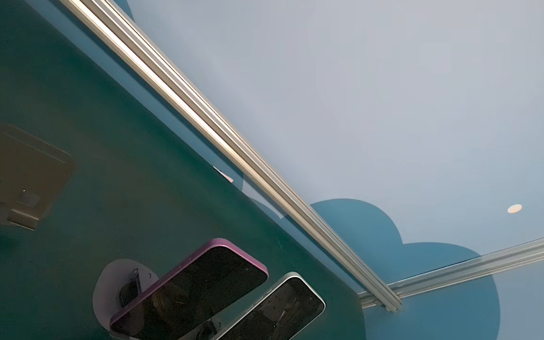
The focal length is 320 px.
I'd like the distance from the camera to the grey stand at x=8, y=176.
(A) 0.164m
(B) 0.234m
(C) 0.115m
(B) 0.234m
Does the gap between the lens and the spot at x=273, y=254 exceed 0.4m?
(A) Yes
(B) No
(A) Yes
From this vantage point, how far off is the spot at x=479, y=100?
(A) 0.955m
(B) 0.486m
(B) 0.486m
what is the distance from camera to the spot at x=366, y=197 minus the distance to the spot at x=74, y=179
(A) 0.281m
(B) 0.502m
(A) 0.281m
